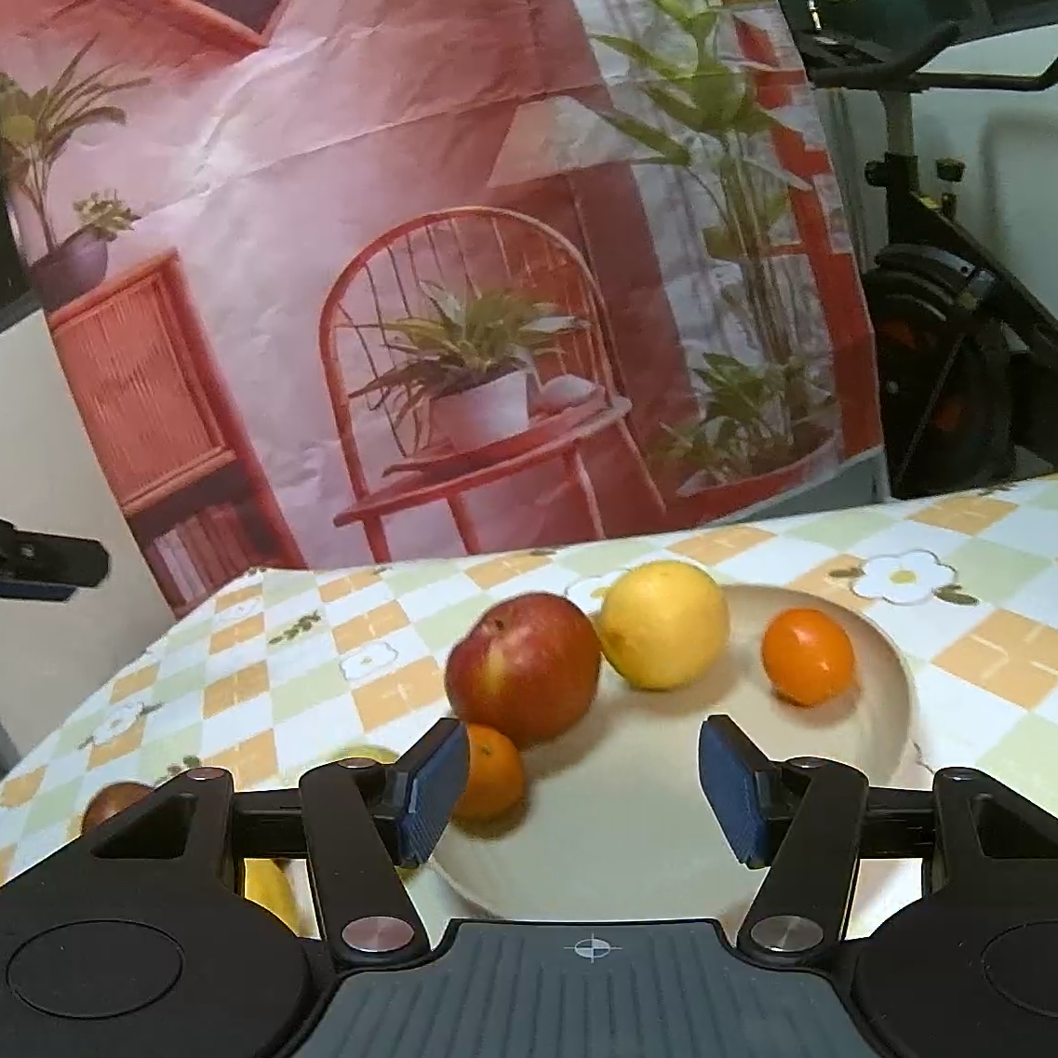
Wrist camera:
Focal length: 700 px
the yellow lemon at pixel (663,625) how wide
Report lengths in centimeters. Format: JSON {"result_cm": 6}
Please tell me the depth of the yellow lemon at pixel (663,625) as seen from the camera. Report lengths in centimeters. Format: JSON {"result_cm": 28}
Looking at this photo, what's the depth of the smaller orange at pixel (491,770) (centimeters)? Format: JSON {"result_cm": 25}
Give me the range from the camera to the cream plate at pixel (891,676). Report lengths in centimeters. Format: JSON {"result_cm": 24}
